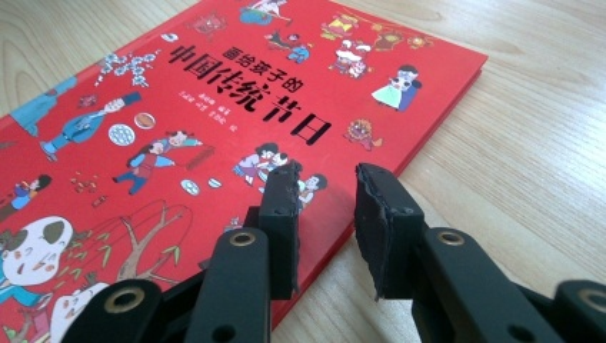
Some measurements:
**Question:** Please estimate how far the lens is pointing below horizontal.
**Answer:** approximately 56°

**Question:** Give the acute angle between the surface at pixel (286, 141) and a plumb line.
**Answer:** approximately 89°

